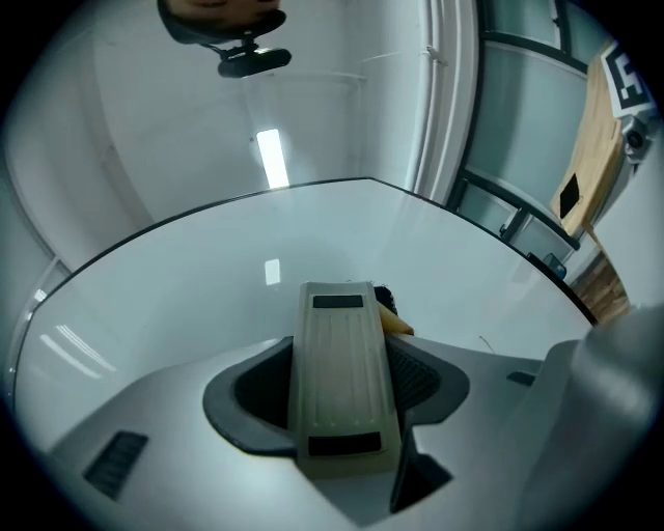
Query: How far is the eraser at (342, 367) from point (210, 140)? No need to be exact.
Result: 220 centimetres.
Query: How far would I have to move to get from point (304, 250) to point (288, 215) in a straight line? No need to be exact.
Result: 11 centimetres.
Query: How far away does the eraser at (342, 367) sit from the point where this was shot? No need to be exact.
Result: 5 centimetres.
Query: Which object has the greater depth, point (304, 250) or point (288, 215)?
Result: Point (288, 215).
